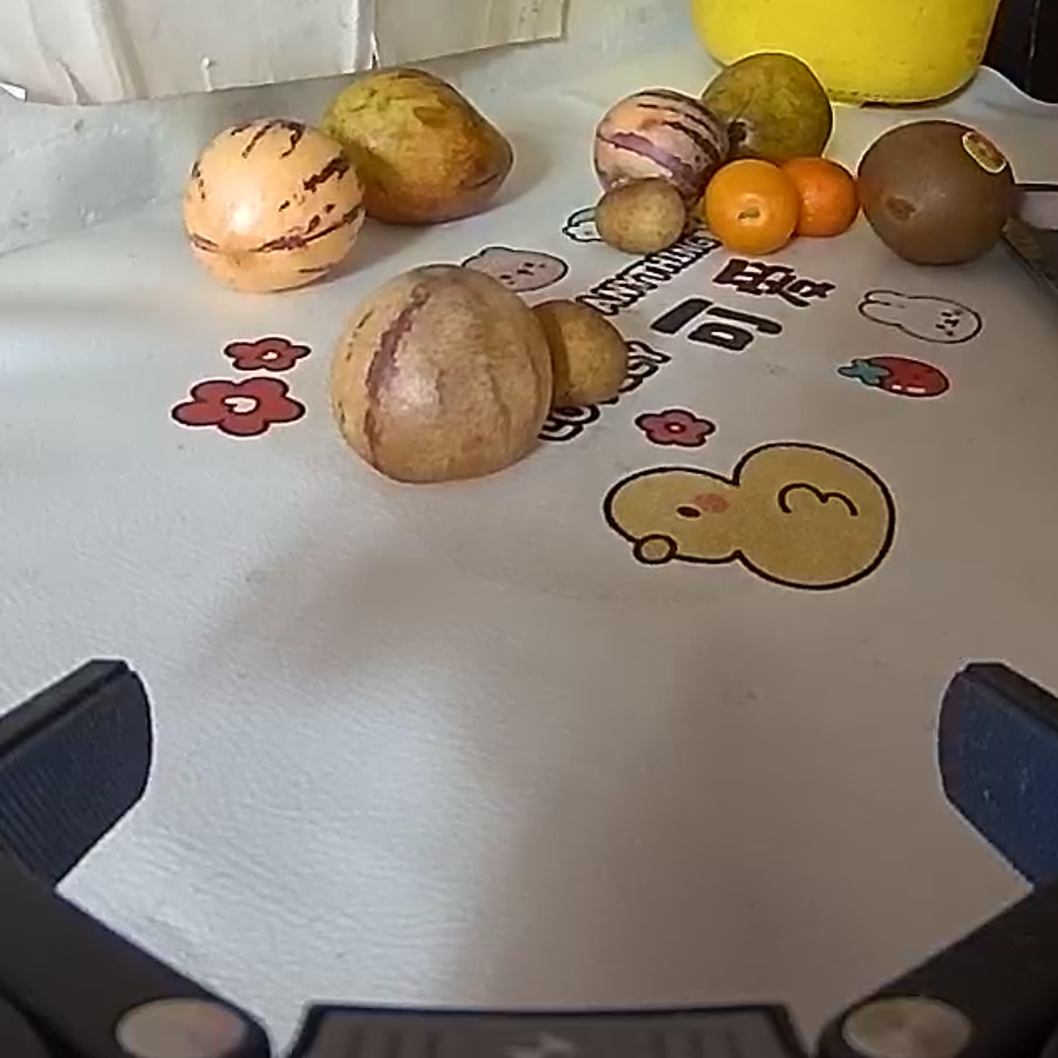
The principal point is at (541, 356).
Q1. where is the large brown striped melon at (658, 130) relative to the camera? answer as x, y, z in mm, using x forward, y left, z up.
A1. (416, -39, 84)

